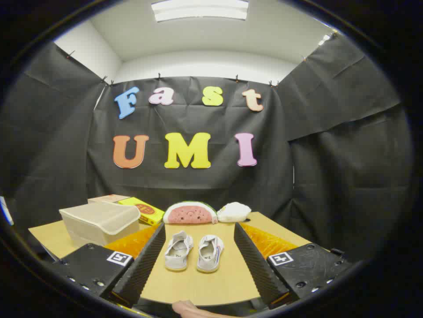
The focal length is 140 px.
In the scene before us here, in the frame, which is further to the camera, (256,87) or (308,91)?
(256,87)

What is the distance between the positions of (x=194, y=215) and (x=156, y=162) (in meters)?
0.583

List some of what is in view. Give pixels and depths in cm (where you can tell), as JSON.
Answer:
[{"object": "yellow carton", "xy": [144, 210], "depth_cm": 70.0}, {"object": "wooden table", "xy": [200, 287]}, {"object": "flat cardboard box", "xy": [109, 198], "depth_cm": 68.2}, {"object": "storage box", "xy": [100, 222], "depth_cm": 27.1}, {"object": "white plush", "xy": [234, 212], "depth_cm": 71.6}, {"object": "watermelon-slice plush", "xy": [190, 213], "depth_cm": 69.9}]

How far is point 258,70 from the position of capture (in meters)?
1.430

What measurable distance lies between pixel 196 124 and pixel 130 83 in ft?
3.265

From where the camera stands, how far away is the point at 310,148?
0.901 m

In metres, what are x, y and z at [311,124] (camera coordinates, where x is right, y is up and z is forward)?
(0.782, 0.316, 0.870)

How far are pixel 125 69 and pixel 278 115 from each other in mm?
2103

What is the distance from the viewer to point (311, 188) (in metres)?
0.851

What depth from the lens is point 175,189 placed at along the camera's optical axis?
103.5 cm

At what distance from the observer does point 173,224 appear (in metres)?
0.678

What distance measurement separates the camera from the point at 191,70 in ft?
4.400

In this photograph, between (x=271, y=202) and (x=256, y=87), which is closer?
(x=271, y=202)

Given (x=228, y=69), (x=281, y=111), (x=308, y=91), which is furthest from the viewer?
(x=228, y=69)

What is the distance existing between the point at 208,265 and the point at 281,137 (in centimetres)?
117.5

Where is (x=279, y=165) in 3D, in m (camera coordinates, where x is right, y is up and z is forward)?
(0.564, -0.058, 1.080)

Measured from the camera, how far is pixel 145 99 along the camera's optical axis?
3.758ft

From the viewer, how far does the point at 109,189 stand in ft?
3.085
